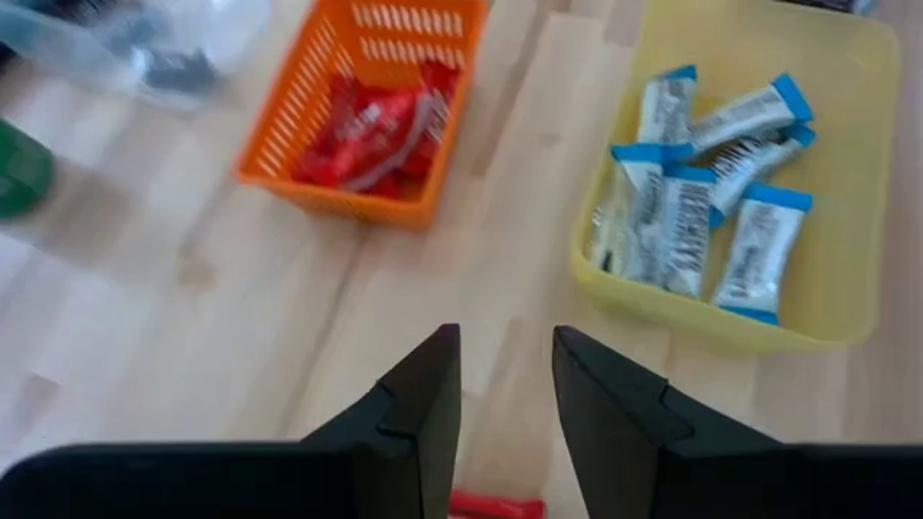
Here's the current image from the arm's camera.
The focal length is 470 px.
<question>From the wrist cam's point of view, where is the yellow bin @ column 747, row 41 relative to the gripper's aim, horizontally and vertically? Use centimetres.</question>
<answer>15.7 right; 8.6 up</answer>
<question>How far is the piled red candy @ column 372, row 149 from the fingertips, broken down into sideways, up-down and forward-back? Use centimetres.</question>
<answer>6.5 left; 2.5 up; 18.5 forward</answer>
<question>How far does the hand have to reach forward to get level with the yellow bin? Use centimetres. Number only.</question>
<answer>20.9</answer>
<question>Across and up/down, how far is the orange basket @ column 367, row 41 from where the TCP is pointing? Use centimetres.</question>
<answer>8.0 left; 9.1 up</answer>
<question>How far to go forward till I'm level with the orange basket? Use centimetres. Number only.</question>
<answer>26.3</answer>
